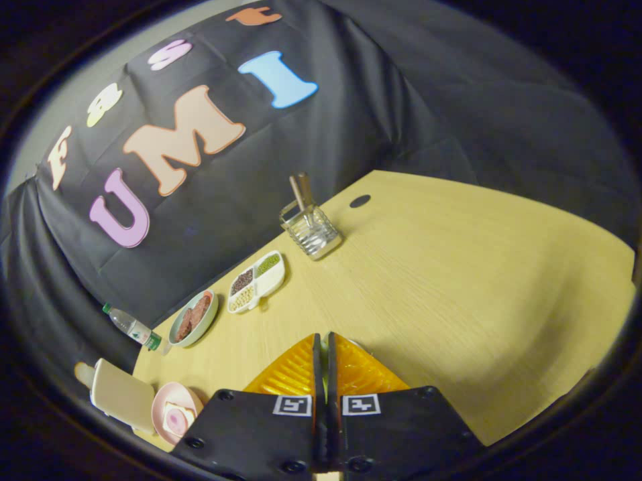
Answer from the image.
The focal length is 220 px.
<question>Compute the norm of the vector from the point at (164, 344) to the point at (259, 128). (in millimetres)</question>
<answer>about 820mm</answer>
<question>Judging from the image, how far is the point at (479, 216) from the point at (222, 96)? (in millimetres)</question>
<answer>about 831mm</answer>
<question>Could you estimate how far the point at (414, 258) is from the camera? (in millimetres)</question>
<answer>about 272mm</answer>
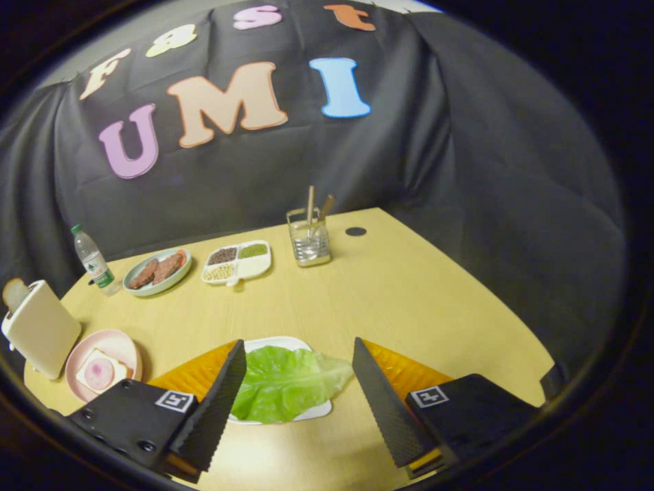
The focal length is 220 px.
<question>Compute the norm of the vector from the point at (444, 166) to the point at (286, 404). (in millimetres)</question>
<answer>about 914mm</answer>
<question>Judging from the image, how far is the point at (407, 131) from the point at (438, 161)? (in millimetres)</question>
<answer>about 178mm</answer>
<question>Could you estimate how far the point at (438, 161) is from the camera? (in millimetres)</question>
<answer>about 727mm</answer>
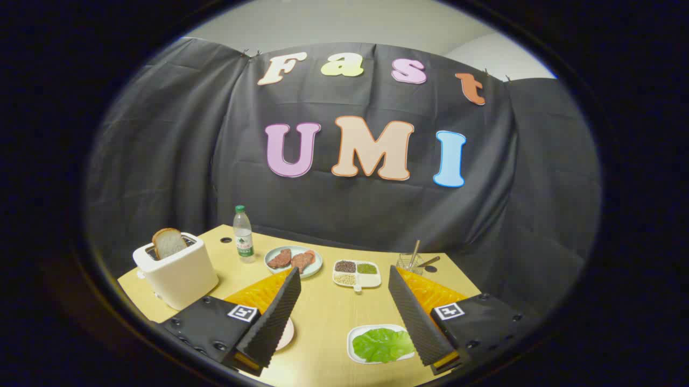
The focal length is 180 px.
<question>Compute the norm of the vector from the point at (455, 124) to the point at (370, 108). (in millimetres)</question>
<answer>about 467mm</answer>
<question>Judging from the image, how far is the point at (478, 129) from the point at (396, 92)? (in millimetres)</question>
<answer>about 517mm</answer>
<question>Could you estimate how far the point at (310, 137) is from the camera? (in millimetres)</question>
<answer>about 809mm</answer>
